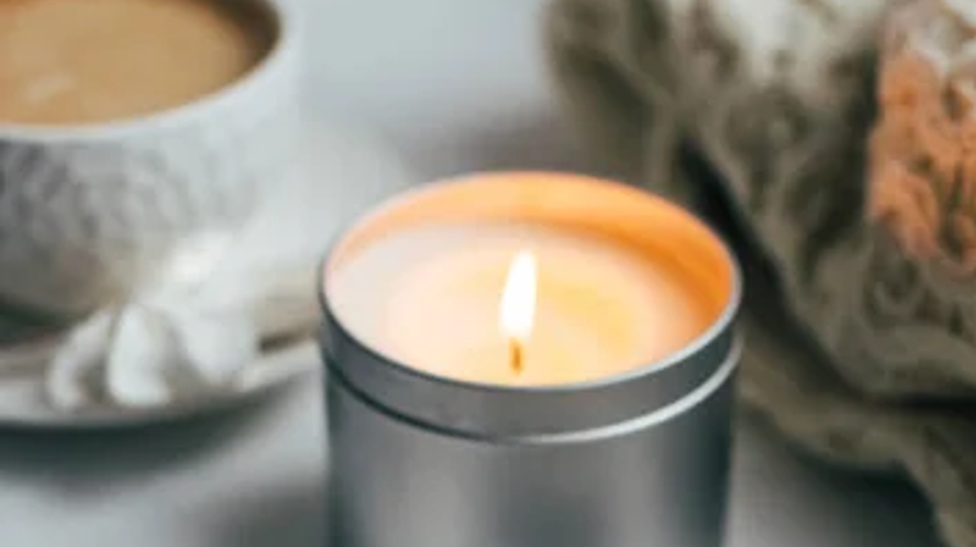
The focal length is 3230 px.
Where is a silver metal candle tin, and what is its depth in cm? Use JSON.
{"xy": [526, 495], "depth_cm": 57.1}
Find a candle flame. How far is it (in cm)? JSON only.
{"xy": [518, 305], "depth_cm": 58.7}
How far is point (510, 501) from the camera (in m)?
0.572
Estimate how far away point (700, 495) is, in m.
0.590
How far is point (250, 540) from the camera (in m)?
0.630
